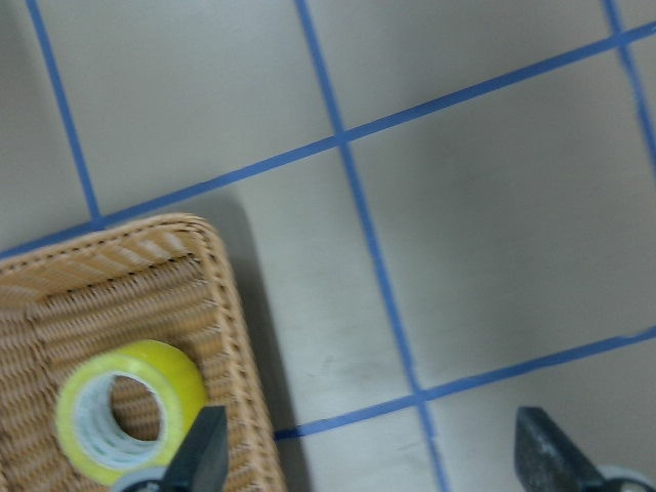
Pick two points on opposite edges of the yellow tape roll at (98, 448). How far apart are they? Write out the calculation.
Actual span ~ 10.0 cm
Opposite edges: (110, 353), (149, 465)
Span in the image = sqrt((149 - 110)**2 + (465 - 353)**2) = 119 px
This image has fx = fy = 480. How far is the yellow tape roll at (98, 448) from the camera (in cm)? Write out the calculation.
Depth = focal length * actual span / span in the image = 480 * 10.0 / 119 = 40.3 cm
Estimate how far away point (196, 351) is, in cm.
44.2
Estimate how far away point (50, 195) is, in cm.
45.8
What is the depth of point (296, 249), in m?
0.438
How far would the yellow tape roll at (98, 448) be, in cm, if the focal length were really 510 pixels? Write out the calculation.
Depth = focal length * actual span / span in the image = 510 * 10.0 / 119 = 42.9 cm
